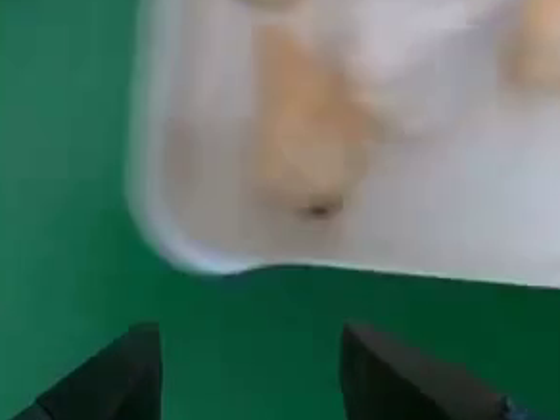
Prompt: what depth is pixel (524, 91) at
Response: 23.9cm

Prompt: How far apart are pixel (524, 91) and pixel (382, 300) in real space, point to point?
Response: 9.1cm

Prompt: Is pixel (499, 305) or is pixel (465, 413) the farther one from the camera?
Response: pixel (499, 305)

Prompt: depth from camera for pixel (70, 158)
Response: 22.4cm

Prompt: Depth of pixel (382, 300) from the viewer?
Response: 25.1cm

